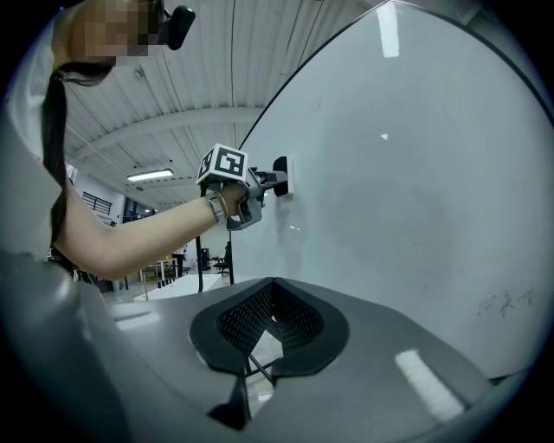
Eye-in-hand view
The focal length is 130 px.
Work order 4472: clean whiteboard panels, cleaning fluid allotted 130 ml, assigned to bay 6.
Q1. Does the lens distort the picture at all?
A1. Yes, it's a strong fisheye view with curved lines and dark corners.

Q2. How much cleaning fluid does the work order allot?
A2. 130 ml

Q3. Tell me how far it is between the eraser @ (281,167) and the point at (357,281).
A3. approximately 0.317 m

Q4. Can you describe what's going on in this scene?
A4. A person with a gripper device on their hand, topped by a cube with black-and-white markers, is holding an eraser against a large whiteboard. The view is through a fisheye lens, with a grey gripper with black mesh-like fingers in the foreground. Behind them is an indoor workspace with a white ceiling and some furniture.

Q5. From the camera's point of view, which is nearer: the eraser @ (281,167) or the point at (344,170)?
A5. the point at (344,170)

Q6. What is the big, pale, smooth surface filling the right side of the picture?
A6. A whiteboard.

